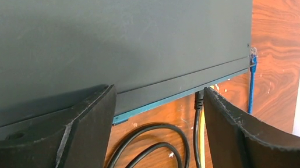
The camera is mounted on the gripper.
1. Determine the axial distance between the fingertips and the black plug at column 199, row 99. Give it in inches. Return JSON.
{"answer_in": 1.9}
